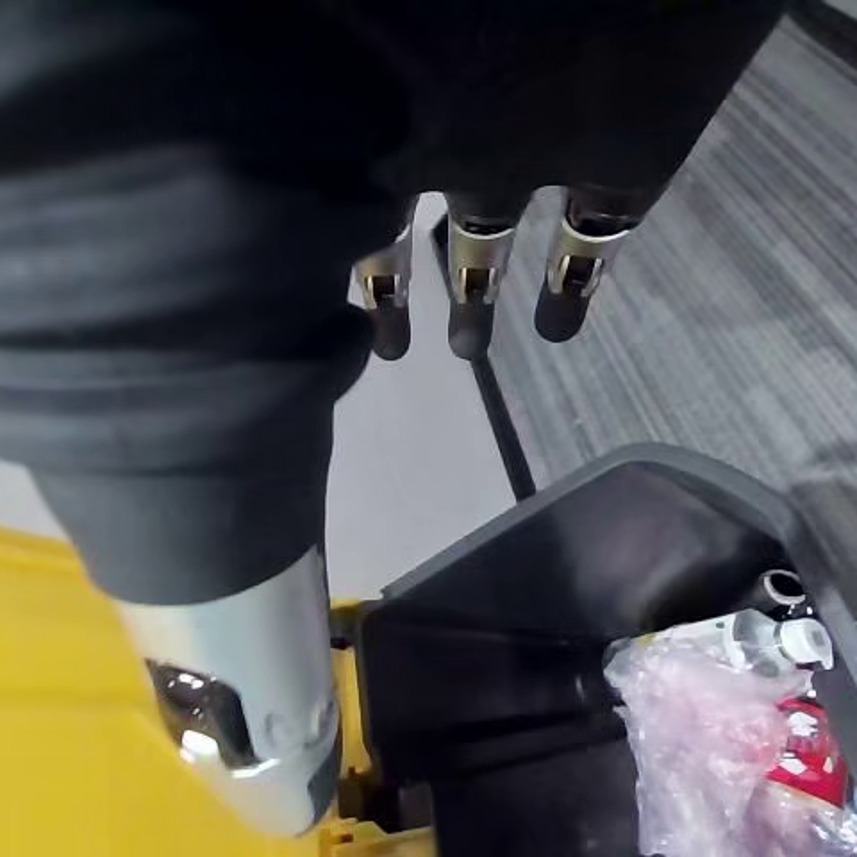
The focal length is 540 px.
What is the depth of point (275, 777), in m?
0.077
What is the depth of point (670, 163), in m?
0.085
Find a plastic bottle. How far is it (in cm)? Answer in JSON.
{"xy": [743, 638], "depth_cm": 40.6}
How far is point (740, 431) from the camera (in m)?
0.598
